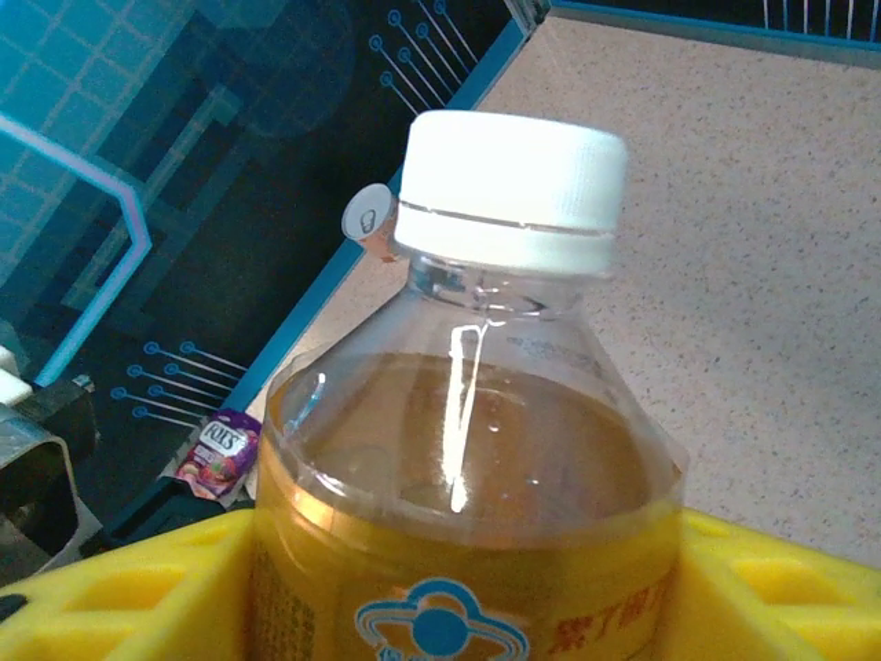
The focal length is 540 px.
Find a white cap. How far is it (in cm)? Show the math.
Position in the image: (505, 192)
Endpoints: (402, 177), (620, 207)
Size in pixels = sqrt((620 - 402)**2 + (207 - 177)**2) = 220 px
True size ~ 3.3 cm
Depth = focal length * true size / size in pixels = 540 * 3.3 / 220 = 8.1 cm
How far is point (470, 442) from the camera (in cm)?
6.8
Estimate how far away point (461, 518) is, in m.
0.062
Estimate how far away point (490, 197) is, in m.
0.075
